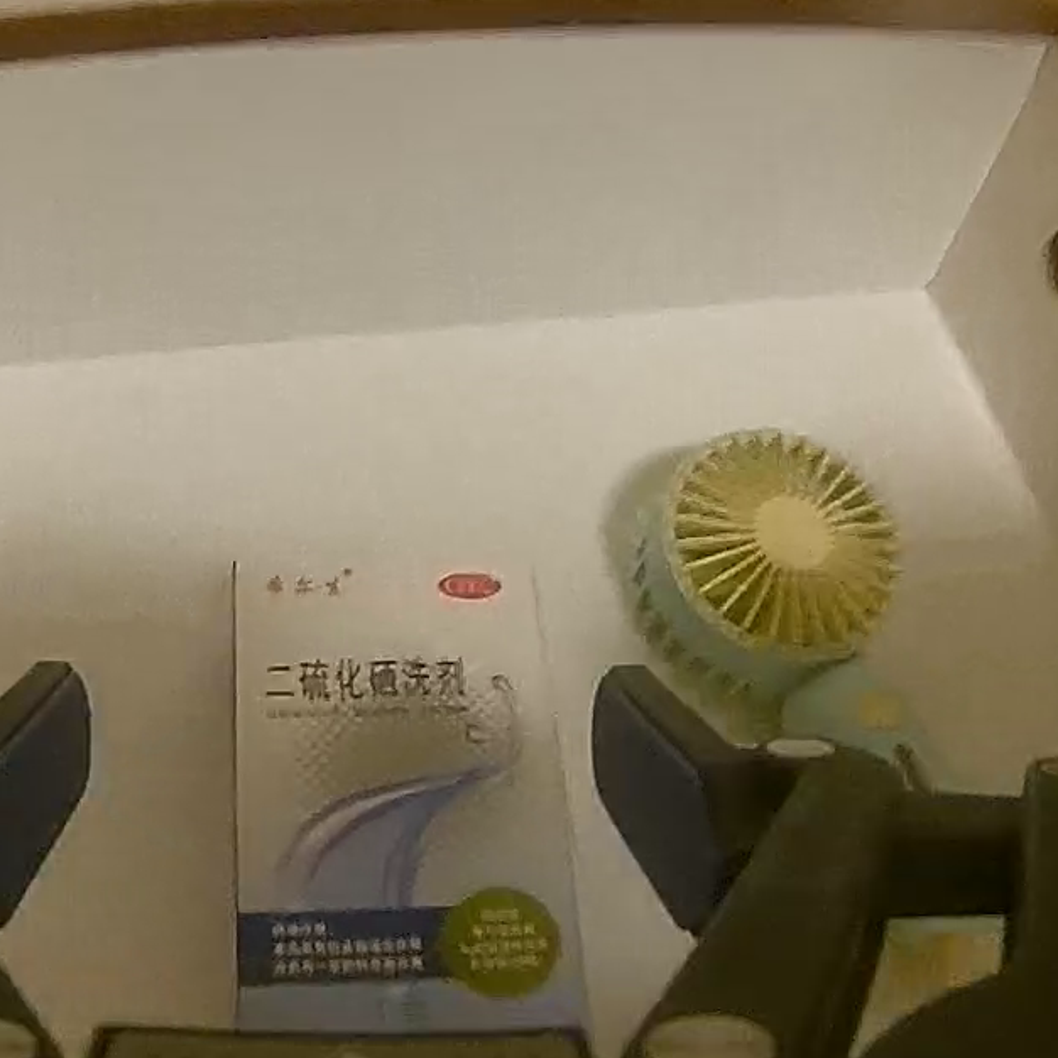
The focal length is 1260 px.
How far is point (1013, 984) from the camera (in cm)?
6.0
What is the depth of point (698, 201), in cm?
33.3
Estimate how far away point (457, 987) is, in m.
0.213
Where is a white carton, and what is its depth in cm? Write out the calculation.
Location: (398, 763)
Endpoints: (238, 797), (564, 795)
Size in pixels = sqrt((564 - 238)^2 + (797 - 795)^2) = 326 px
Real size ≈ 6.4 cm
Depth = focal length * real size / size in pixels = 1260 * 6.4 / 326 = 24.7 cm
